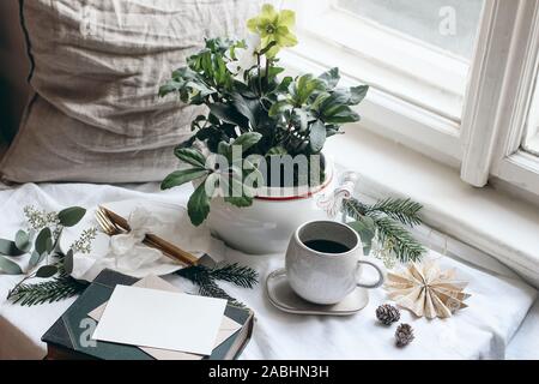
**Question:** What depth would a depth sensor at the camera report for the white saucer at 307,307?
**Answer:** 1.45 meters.

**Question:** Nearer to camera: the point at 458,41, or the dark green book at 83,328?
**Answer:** The dark green book at 83,328.

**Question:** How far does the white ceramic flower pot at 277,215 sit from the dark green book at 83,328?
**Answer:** 0.27 meters.

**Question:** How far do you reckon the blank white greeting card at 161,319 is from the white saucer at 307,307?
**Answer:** 0.18 meters.

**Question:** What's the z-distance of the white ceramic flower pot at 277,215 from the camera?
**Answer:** 1.47 meters.

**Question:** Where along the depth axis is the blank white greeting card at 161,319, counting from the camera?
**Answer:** 1.40 meters.

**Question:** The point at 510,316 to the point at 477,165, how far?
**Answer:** 0.23 meters.

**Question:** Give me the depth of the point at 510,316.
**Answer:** 1.48 meters.

